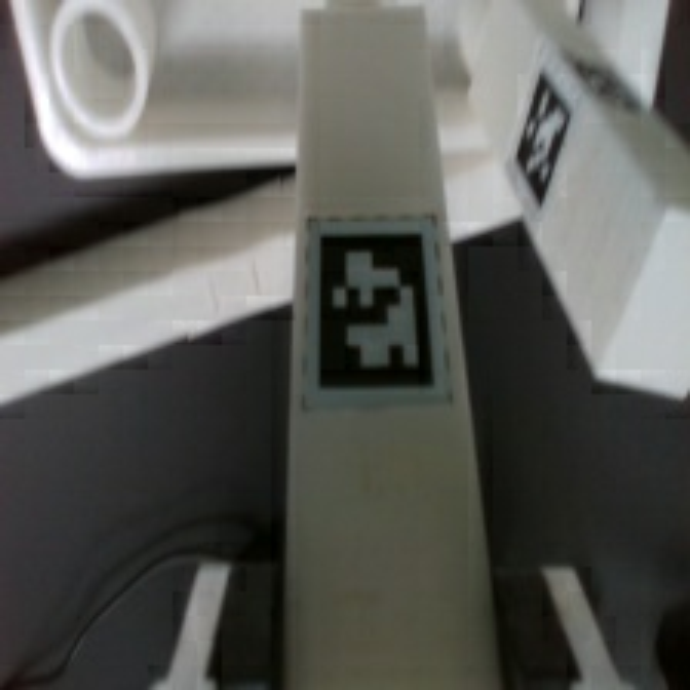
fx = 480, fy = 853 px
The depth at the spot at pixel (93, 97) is 18.9 cm.
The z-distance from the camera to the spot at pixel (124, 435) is 28.6 cm.
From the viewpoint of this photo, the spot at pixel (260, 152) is 20.4 cm away.
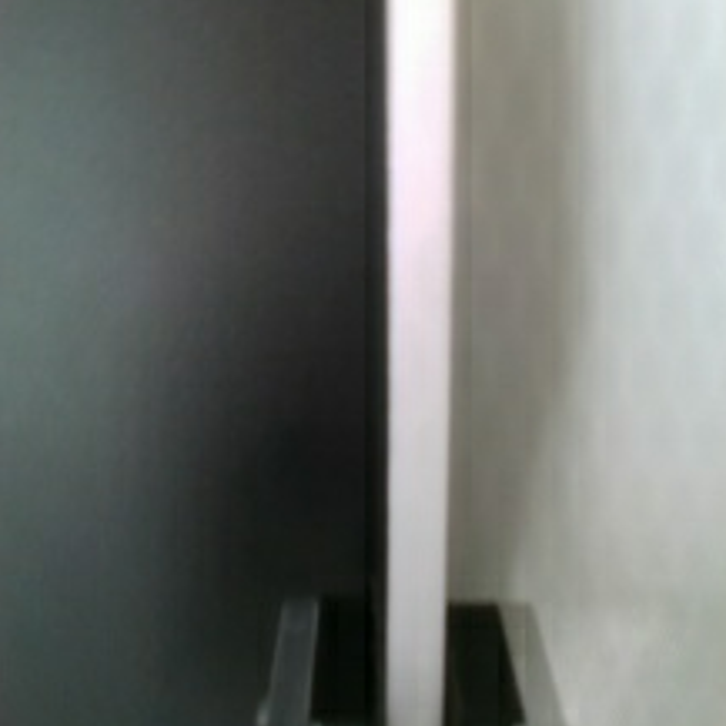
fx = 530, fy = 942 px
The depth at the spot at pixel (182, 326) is 9.7 cm.
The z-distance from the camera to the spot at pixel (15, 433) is 10.2 cm.
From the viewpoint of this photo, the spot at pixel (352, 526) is 9.9 cm away.
